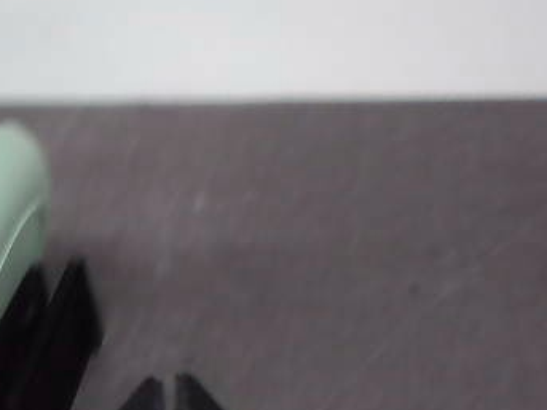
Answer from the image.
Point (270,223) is 0.0 inches above the work surface.
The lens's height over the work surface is 14.7 inches.
